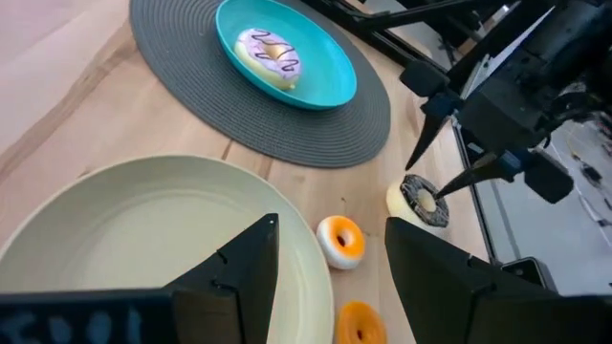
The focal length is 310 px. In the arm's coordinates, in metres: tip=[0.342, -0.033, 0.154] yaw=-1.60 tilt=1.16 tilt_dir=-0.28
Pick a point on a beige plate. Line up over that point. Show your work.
Beige plate: at (115, 229)
Going straight down, the gripper lands at: (215, 335)
Gap right in the image ≈ -0.081 m
Gap up in the image ≈ 0.050 m
Image right, in the arm's axes = (cos(yaw), sin(yaw)) = (cos(-1.60), sin(-1.60)) = (-0.029, -1.000)
Image up, in the arm's axes = (-sin(yaw), cos(yaw)) = (1.000, -0.029)
Move = gap right × image right + gap up × image up = -0.081 × (-0.029, -1.000) + 0.050 × (1.000, -0.029) = (0.052, 0.080) m
Target = tip + move = (0.342, -0.033) + (0.052, 0.080) = (0.394, 0.047) m
Length of the move = √(0.052² + 0.080²) = 0.095 m
Lined up already (within 0.02 m)? 0.095 ≥ 0.02, so no
